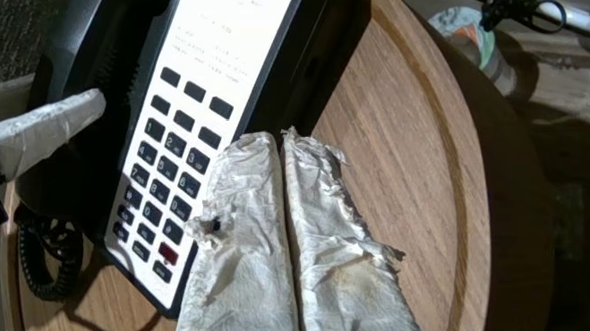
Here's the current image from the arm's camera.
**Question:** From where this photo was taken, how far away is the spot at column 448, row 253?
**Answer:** ~10.7 inches

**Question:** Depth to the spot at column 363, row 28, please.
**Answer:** ~12.2 inches

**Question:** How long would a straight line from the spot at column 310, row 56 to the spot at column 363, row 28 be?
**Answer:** ~1.4 inches

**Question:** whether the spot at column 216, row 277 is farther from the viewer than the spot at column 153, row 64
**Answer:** No

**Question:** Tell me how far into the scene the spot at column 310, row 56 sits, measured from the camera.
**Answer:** ~11.5 inches

